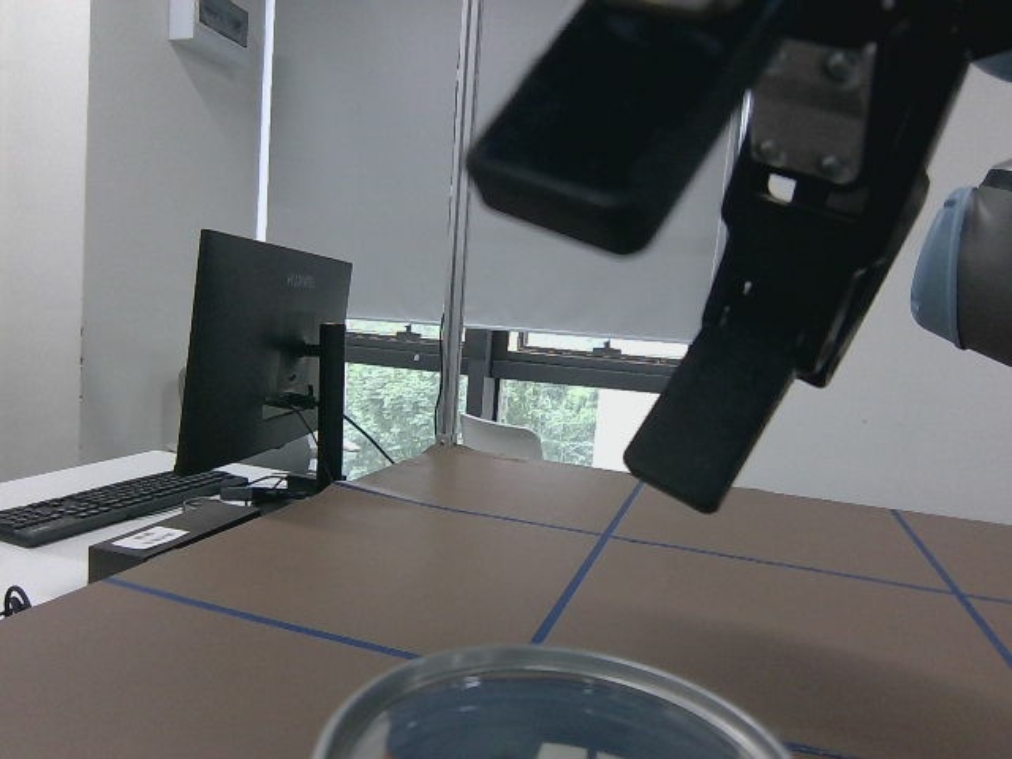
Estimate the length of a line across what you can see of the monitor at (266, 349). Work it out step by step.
Real span ~ 31.2 cm
Endpoints: (259, 452), (275, 246)
Span in pixels = sqrt((275 - 259)**2 + (452 - 246)**2) = 207 px
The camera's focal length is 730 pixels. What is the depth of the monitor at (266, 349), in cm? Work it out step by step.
Distance = focal length * real span / span in pixels = 730 * 31.2 / 207 = 110.0 cm
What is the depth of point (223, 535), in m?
0.820
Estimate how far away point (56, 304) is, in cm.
214.2
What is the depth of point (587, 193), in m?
0.137
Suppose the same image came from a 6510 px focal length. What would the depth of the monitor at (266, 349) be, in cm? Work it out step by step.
Distance = focal length * real span / span in pixels = 6510 * 31.2 / 207 = 981.2 cm
